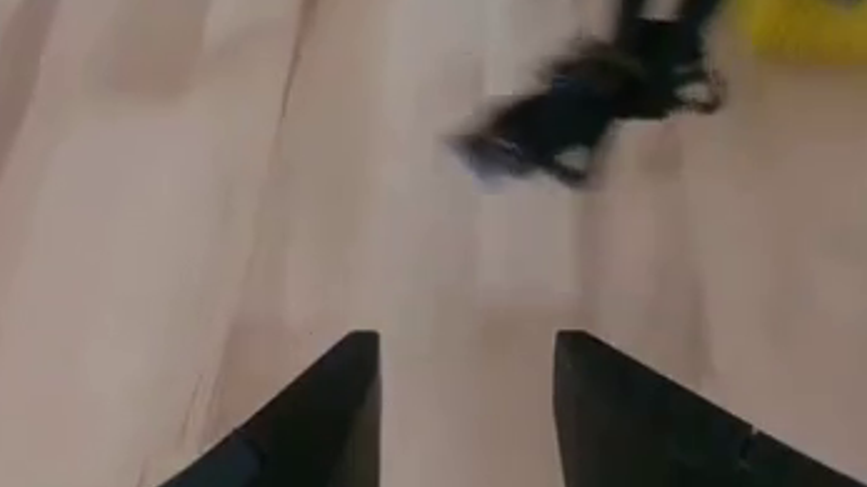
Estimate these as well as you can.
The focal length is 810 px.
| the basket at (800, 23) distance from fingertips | 35.7cm |
